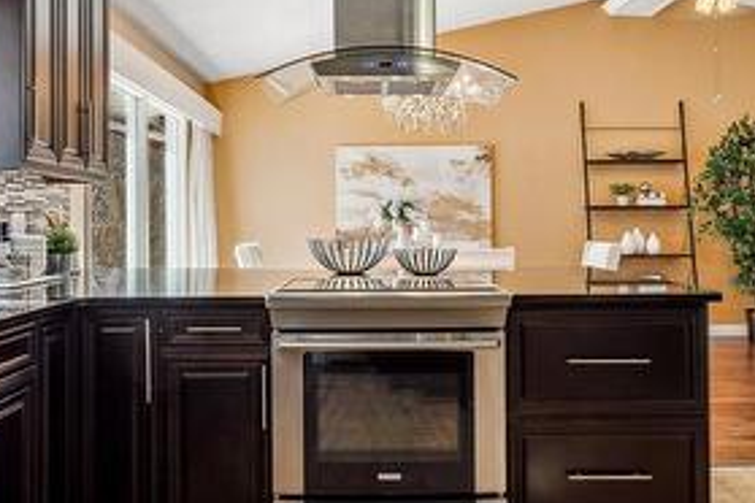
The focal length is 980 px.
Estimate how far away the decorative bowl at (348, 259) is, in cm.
369.3
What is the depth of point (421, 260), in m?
3.582
